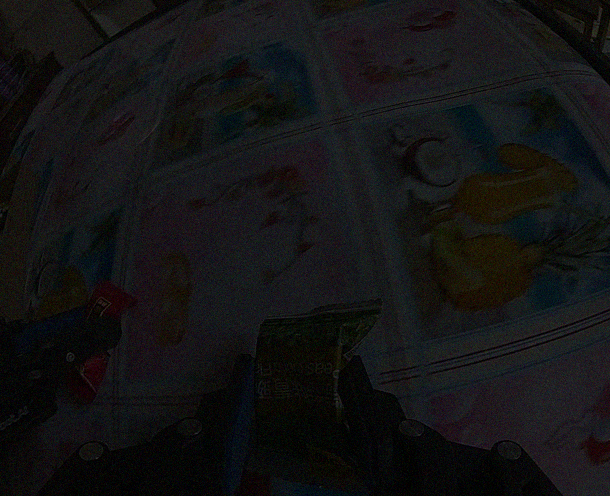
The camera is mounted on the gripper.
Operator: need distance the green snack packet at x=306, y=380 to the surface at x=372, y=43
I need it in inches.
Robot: approximately 9.5 inches
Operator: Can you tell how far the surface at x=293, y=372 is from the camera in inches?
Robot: approximately 4.0 inches
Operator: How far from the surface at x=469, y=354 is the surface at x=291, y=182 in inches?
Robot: approximately 4.9 inches
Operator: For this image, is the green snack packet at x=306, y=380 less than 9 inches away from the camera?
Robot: yep
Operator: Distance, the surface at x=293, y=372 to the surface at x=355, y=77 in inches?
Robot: approximately 7.6 inches
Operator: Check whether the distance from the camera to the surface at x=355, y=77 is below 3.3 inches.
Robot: nope
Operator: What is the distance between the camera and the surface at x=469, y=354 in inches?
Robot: approximately 4.6 inches
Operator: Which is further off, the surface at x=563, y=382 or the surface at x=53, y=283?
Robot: the surface at x=53, y=283
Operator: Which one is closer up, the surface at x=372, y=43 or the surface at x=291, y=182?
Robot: the surface at x=291, y=182
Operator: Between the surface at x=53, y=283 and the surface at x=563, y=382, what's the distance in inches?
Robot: approximately 13.0 inches
